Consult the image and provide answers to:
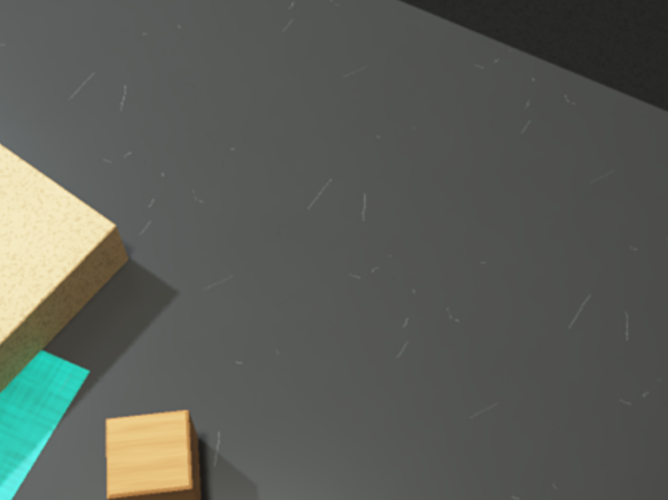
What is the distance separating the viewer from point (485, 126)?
0.76m

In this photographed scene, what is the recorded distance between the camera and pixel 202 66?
2.570 feet

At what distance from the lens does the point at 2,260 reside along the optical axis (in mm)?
677

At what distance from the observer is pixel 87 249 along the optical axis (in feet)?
2.23

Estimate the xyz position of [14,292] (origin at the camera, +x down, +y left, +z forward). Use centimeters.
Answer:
(2.2, 16.6, 66.7)

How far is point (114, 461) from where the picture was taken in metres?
0.62

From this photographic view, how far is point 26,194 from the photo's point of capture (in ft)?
2.28

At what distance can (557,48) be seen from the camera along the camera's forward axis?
5.277 feet

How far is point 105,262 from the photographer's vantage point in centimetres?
69.9

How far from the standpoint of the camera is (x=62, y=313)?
2.266 ft

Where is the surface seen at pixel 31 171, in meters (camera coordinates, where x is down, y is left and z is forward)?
(-0.043, 0.166, 0.702)
